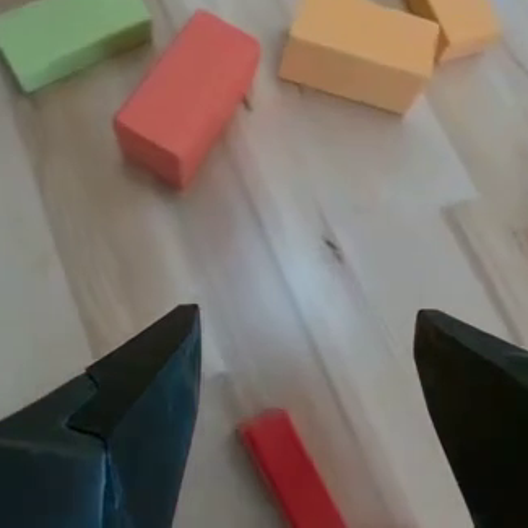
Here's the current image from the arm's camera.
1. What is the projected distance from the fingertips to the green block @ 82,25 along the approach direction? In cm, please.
Around 13.7 cm forward.
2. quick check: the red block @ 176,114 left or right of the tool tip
Left, that's it.
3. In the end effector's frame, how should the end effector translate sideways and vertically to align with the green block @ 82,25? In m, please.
It's 0.086 m left and 0.062 m up.
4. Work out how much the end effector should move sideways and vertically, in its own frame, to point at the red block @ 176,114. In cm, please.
Go 4.3 cm left and 3.1 cm up.
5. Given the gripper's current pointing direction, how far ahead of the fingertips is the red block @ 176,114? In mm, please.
101 mm along the approach axis.
